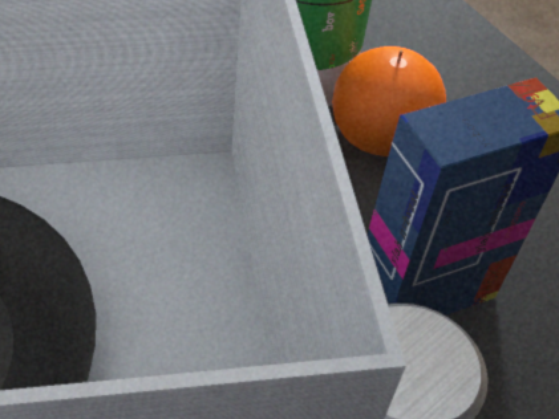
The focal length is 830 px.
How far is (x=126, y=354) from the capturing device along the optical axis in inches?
19.36

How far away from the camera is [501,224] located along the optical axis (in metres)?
0.47

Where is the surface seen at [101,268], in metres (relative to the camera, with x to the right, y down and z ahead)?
(-0.115, 0.038, 0.529)

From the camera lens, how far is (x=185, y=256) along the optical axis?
0.54 meters

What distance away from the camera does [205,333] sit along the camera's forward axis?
1.660ft

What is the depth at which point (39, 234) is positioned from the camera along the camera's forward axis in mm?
519

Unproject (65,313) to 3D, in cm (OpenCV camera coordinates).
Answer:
(-12.8, 6.2, 48.8)

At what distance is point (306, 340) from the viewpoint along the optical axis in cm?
38.4

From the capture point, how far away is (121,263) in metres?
0.53

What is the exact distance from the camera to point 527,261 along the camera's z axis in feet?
1.86

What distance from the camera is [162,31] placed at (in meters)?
0.51
